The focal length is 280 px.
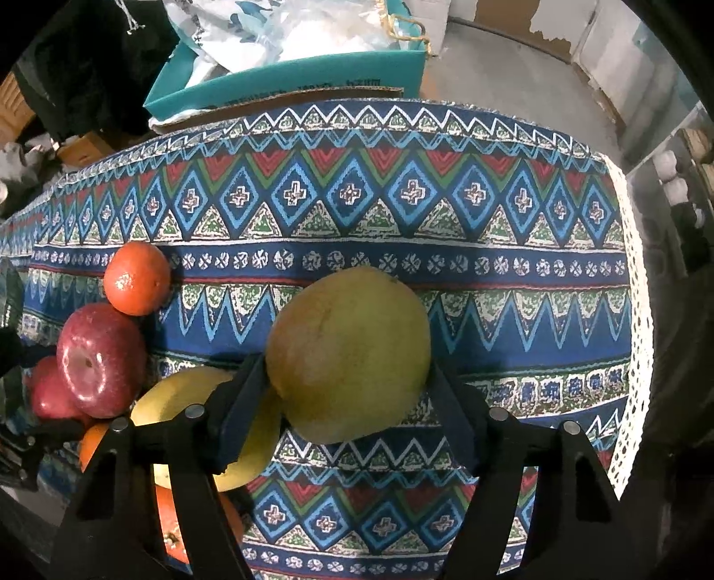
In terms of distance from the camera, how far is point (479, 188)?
141mm

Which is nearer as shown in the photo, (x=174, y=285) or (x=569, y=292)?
(x=569, y=292)

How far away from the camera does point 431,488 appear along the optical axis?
0.13 m

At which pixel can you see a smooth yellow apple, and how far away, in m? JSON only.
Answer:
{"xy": [197, 397], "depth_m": 0.101}

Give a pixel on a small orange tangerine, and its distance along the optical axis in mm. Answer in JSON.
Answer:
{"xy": [136, 279], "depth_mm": 126}

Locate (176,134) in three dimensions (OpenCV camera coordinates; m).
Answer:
(-0.139, -0.126, 0.168)

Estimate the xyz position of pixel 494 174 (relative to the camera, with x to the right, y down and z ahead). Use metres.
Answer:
(0.091, -0.070, 0.140)

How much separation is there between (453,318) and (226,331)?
5.20 inches

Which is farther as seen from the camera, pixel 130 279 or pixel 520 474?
pixel 130 279

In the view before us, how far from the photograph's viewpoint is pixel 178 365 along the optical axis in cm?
15.2

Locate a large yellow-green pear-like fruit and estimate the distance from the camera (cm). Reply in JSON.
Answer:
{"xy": [348, 353], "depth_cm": 9.5}

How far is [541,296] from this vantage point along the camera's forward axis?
137mm

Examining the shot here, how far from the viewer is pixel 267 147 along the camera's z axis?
0.504ft

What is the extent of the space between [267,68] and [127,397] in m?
0.32

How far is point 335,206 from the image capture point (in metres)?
0.15

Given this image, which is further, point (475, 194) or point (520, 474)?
point (475, 194)

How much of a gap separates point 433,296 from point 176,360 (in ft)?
0.54

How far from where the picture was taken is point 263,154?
0.506ft

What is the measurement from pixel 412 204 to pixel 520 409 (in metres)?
0.14

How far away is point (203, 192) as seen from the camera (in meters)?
0.16
